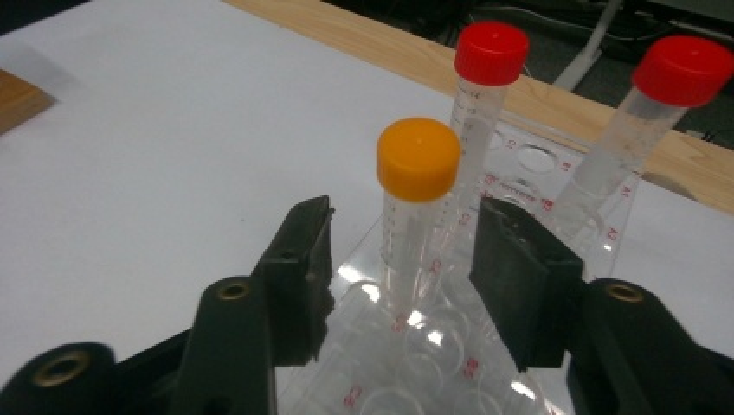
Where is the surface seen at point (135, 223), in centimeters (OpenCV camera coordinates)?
(-13.9, 1.0, 22.5)

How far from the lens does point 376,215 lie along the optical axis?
0.229 metres

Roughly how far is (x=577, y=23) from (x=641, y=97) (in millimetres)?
1834

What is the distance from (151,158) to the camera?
0.259 meters

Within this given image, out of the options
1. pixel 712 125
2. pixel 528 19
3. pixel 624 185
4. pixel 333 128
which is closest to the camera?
pixel 624 185

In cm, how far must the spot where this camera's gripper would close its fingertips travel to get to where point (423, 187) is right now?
2.5

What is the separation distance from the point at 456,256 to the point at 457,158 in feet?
0.172

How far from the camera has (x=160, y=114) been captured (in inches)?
11.32

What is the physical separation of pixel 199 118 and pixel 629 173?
27.3 centimetres

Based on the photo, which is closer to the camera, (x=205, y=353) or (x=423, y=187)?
(x=205, y=353)

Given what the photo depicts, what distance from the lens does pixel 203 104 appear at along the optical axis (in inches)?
11.58

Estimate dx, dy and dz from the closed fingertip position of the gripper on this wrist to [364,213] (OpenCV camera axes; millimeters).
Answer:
(-10, -2, 117)

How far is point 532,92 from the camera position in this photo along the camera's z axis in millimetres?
335

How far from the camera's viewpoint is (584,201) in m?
0.147

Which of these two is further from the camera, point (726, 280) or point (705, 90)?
point (726, 280)

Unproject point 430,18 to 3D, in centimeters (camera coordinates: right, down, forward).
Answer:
(25.0, -74.1, 147.1)

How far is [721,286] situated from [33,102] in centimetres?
46.4

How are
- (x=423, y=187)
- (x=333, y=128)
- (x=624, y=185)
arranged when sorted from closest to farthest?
1. (x=423, y=187)
2. (x=624, y=185)
3. (x=333, y=128)

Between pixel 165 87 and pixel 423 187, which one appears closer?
pixel 423 187

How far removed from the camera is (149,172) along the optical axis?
251 mm

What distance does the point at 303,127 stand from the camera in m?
0.278

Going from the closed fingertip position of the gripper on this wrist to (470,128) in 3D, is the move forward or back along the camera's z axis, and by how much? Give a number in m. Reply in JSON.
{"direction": "forward", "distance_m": 0.020}

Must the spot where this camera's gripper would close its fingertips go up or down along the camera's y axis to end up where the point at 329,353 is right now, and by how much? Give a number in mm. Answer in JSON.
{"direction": "down", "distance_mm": 38}

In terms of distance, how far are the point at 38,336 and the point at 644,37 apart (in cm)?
192.8

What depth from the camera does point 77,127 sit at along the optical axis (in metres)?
0.279

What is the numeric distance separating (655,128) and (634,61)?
169.5 centimetres

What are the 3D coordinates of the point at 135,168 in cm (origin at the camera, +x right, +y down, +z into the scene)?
(-15.6, -2.6, 25.3)
